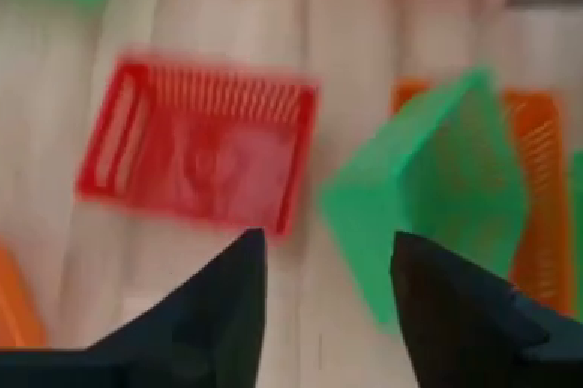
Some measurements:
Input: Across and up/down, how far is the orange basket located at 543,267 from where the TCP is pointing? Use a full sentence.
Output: Lining the jaws up with the orange basket located at 543,267 requires a translation of 16.4 cm right and 12.7 cm down.
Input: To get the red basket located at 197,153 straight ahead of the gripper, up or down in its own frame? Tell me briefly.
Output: The gripper should go down.
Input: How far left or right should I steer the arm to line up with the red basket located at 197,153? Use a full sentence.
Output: The arm's lateral step to align the jaws with the red basket located at 197,153 is 8.4 cm left.
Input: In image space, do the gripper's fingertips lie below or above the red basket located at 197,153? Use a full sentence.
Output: The gripper's fingertips appear below the red basket located at 197,153 in the image.
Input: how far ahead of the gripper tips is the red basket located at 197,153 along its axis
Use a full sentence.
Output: In the gripper's forward direction, the gap from the tips to the red basket located at 197,153 measures 27.4 cm.
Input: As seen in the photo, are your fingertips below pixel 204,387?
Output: No.
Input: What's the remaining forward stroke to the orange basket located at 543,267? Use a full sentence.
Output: Measured along the approach axis, the fingertips are short of the orange basket located at 543,267 by 18.8 cm.
